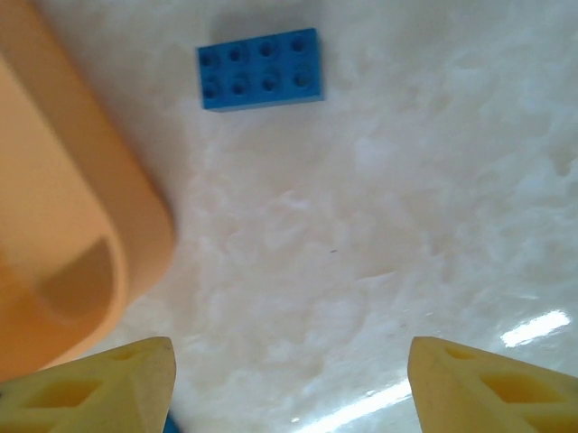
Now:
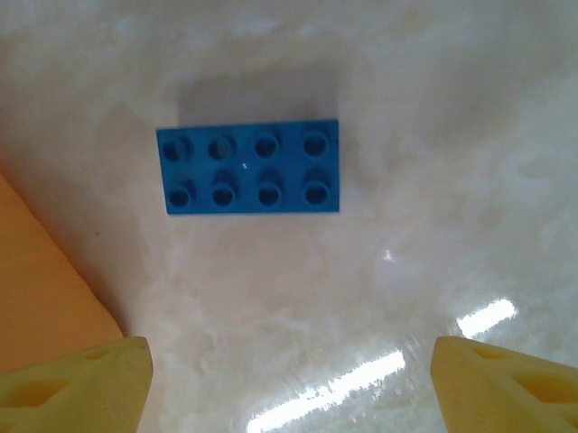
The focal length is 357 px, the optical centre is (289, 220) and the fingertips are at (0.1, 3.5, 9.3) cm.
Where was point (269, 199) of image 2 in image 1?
[270, 87]
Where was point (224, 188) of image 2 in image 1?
[240, 82]
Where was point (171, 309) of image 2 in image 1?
[205, 197]
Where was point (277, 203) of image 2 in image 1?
[275, 88]
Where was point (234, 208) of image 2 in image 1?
[246, 97]
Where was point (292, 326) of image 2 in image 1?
[294, 205]
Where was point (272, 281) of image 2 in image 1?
[278, 169]
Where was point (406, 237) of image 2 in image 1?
[376, 123]
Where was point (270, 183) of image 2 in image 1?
[270, 74]
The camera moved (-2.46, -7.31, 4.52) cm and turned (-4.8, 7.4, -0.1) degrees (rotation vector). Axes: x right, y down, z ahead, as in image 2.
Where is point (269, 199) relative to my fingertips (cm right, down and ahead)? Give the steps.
In image 1: (270, 87)
Lens distortion: small
With the camera's turn undone = (270, 87) rotated by (4.8, -7.4, 0.1) degrees = (222, 49)
Shift in y = 49 − 199 = -150 px
Pixels from centre = 49 − 220 = -171 px
Depth = (focal length × move down − pixels from centre × move ahead) / shift = (357 × (-7.31) − (-171) × 4.52) / (-150) = (-2609.67 − (-772.92)) / (-150) = -1836.75 / (-150) = 12.2 cm
Right of the camera = (x − centre x) × depth / focal length = (269 − 289) × 12.2 / 357 = -0.7 cm
Down from the camera = (y − centre y) × depth / focal length = (199 − 220) × 12.2 / 357 = -0.7 cm
From the fingertips = (right, down, depth) − fingertips = (-0.7, -0.7, 12.2) − (0.1, 3.5, 9.3) = (-0.8, -4.2, 2.9) cm
Between the fingers? no
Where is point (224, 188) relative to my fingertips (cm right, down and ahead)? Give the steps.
In image 1: (240, 82)
Lens distortion: small
With the camera's turn undone = (240, 82) rotated by (4.8, -7.4, 0.1) degrees = (189, 42)
Shift in y = 42 − 188 = -146 px
Pixels from centre = 42 − 220 = -178 px
Depth = (focal length × move down − pixels from centre × move ahead) / shift = (357 × (-7.31) − (-178) × 4.52) / (-146) = (-2609.67 − (-804.56)) / (-146) = -1805.11 / (-146) = 12.4 cm
Right of the camera = (x − centre x) × depth / focal length = (224 − 289) × 12.4 / 357 = -2.3 cm
Down from the camera = (y − centre y) × depth / focal length = (188 − 220) × 12.4 / 357 = -1.1 cm
From the fingertips = (right, down, depth) − fingertips = (-2.3, -1.1, 12.4) − (0.1, 3.5, 9.3) = (-2.4, -4.6, 3.1) cm
Between the fingers? no
